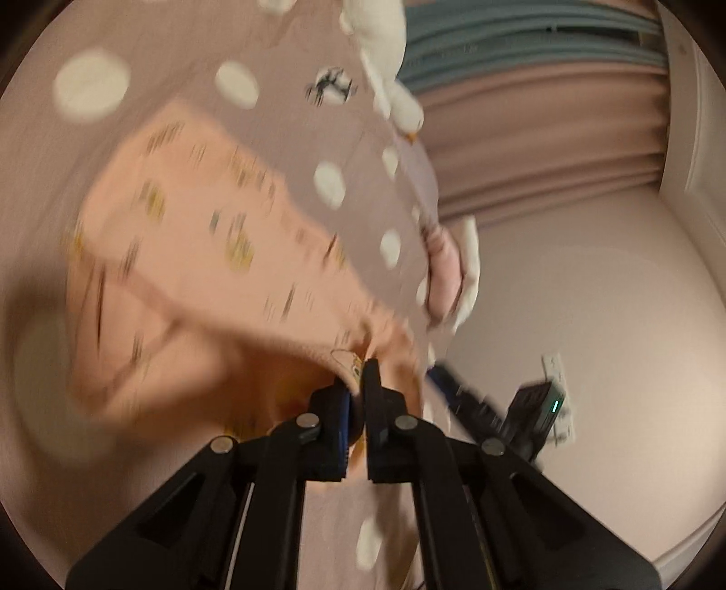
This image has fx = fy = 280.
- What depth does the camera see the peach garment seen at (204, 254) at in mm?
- 163 mm.
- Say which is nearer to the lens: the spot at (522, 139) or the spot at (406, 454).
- The spot at (406, 454).
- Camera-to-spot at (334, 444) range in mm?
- 70 mm.
